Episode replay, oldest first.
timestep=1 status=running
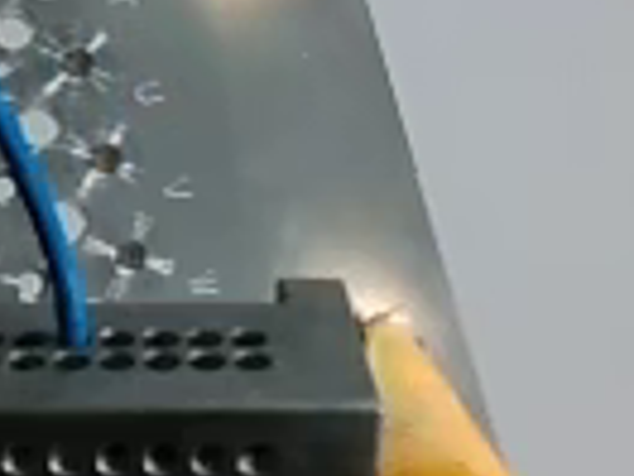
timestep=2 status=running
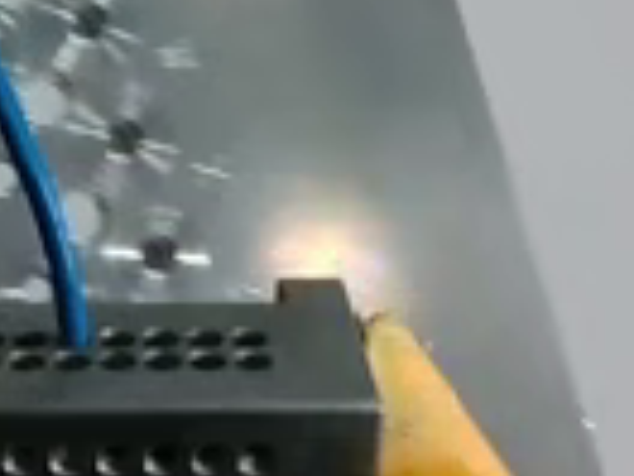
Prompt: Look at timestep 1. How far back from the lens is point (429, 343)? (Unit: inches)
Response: 11.7 in

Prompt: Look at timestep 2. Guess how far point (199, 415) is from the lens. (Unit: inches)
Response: 4.3 in

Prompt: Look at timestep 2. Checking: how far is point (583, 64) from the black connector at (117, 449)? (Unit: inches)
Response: 6.7 in

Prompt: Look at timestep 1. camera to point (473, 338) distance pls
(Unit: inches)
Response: 12.0 in

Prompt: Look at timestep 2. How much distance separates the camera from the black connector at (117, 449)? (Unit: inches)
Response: 4.3 in

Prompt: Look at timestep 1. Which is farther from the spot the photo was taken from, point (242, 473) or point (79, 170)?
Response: point (79, 170)

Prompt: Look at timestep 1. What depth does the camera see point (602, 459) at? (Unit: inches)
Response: 12.2 in

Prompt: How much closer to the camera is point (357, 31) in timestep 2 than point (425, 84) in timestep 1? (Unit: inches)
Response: 2.4 in

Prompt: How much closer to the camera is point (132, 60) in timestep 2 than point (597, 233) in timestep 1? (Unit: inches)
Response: 3.2 in

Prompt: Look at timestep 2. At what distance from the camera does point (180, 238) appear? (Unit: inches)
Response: 9.2 in

